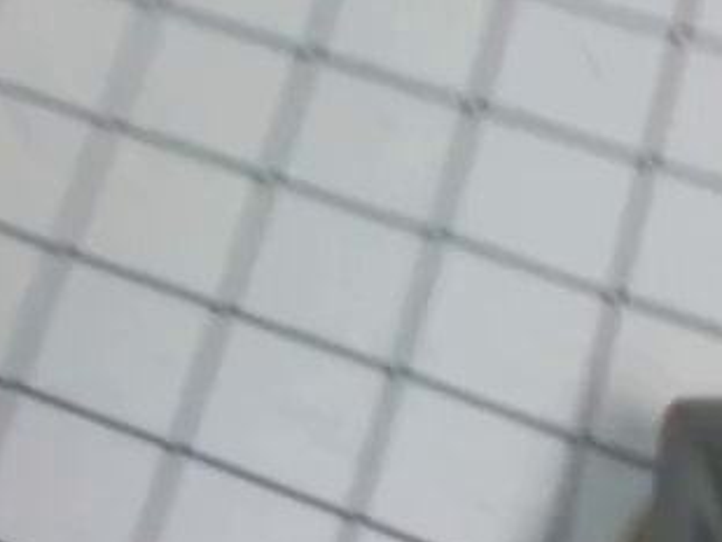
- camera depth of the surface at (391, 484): 37 centimetres.
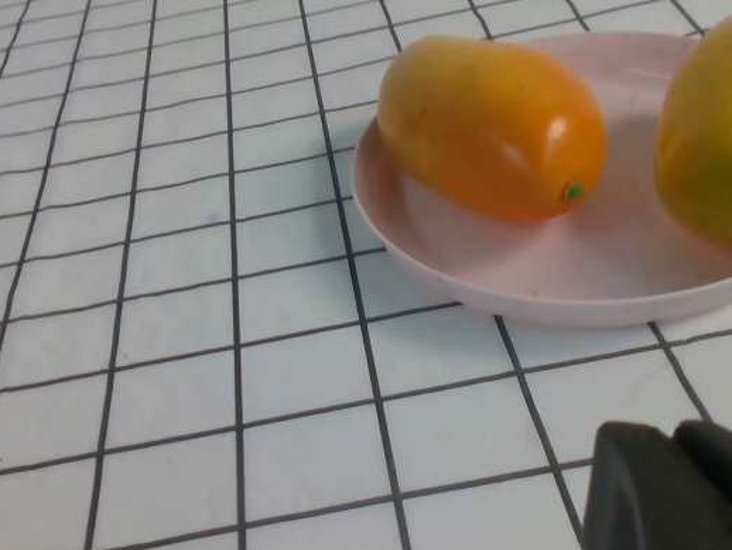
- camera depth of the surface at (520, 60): 31 centimetres.
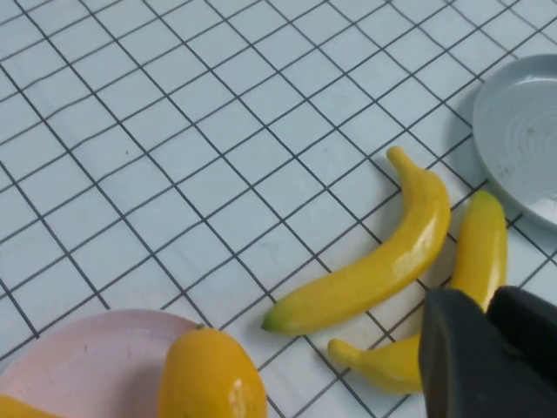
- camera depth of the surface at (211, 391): 29 centimetres.
